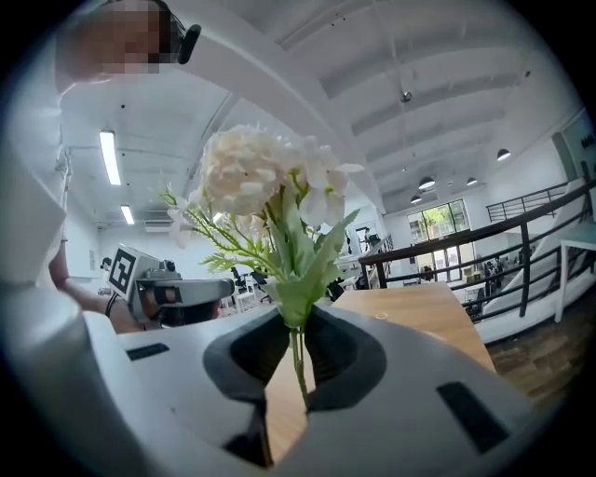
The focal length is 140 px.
Q: how far is the spot at pixel <381, 184> from the blooms at pixel <261, 177> in real life
Use metres. No need to be exact. Digits only.
A: 7.0
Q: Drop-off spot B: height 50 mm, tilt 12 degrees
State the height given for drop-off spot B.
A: The height given for drop-off spot B is 50 mm.
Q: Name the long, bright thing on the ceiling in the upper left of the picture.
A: A ceiling light
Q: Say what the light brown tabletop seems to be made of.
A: The tabletop seems to be made of wood.
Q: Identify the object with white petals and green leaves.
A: It is a bunch of white flowers.
